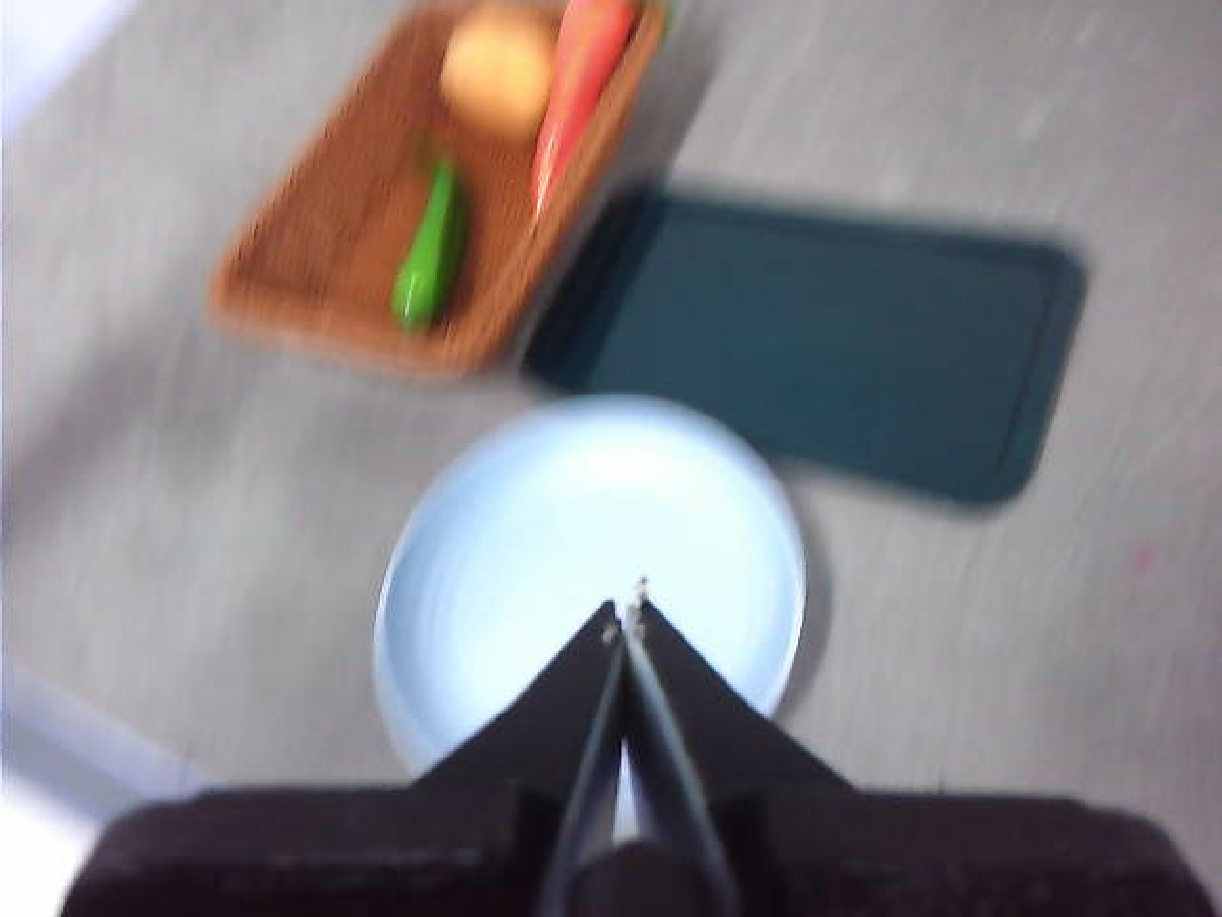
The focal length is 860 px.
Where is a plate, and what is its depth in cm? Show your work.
Location: (575, 537)
Edges: (379, 604), (801, 537)
Apparent size = sqrt((801 - 379)^2 + (604 - 537)^2) = 427 px
Physical size ≈ 20.6 cm
Depth = focal length * physical size / apparent size = 860 * 20.6 / 427 = 41.5 cm
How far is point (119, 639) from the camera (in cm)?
46.7
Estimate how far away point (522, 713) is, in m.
0.093
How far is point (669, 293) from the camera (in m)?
0.490
